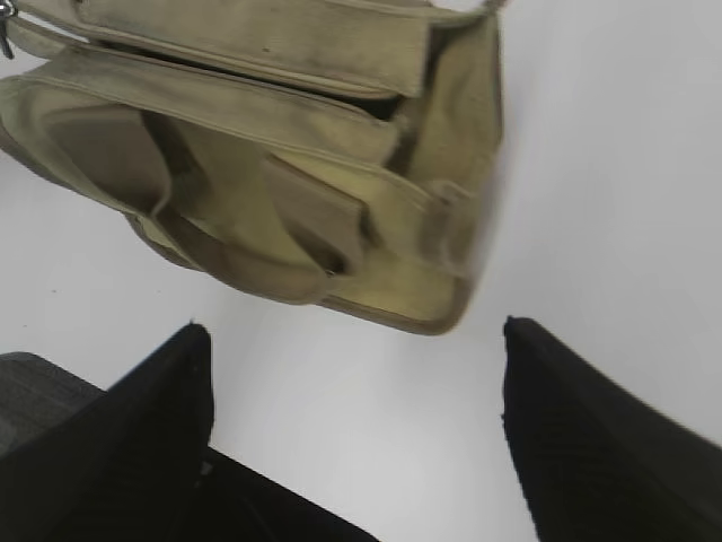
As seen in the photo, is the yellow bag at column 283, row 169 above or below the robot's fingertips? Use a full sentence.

The yellow bag at column 283, row 169 appears above the robot's fingertips in the photo.

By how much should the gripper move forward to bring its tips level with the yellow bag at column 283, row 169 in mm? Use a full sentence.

The yellow bag at column 283, row 169 lies ahead of the gripper tips, along the gripper axis, by 151 mm.

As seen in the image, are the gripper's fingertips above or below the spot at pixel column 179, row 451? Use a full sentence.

The gripper's fingertips appear above the spot at pixel column 179, row 451 in the image.

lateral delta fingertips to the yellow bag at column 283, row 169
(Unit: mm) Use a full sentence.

The lateral shift required before the jaws line up with the yellow bag at column 283, row 169 is 32 mm left.

